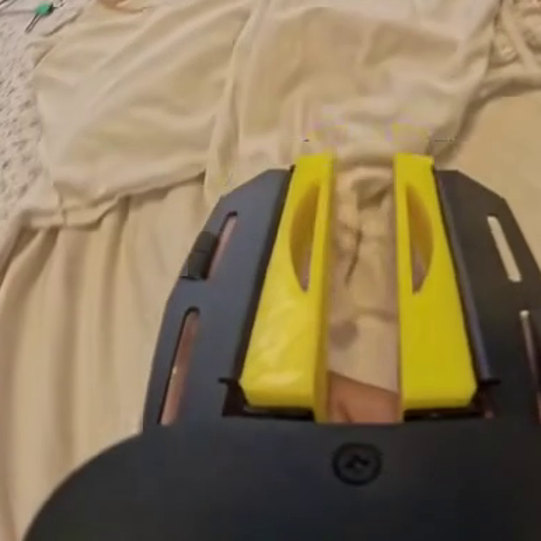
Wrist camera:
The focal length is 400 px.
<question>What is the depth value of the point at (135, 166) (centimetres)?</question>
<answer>The point at (135, 166) appears at a camera distance of 25.0 cm.</answer>
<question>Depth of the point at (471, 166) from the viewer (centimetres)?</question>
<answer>The point at (471, 166) sits 19.7 cm from the camera.</answer>
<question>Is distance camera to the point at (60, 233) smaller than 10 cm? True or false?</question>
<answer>false</answer>
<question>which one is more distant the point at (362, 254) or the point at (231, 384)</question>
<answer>Of the point at (362, 254) and the point at (231, 384), the camera is farther from the point at (362, 254).</answer>
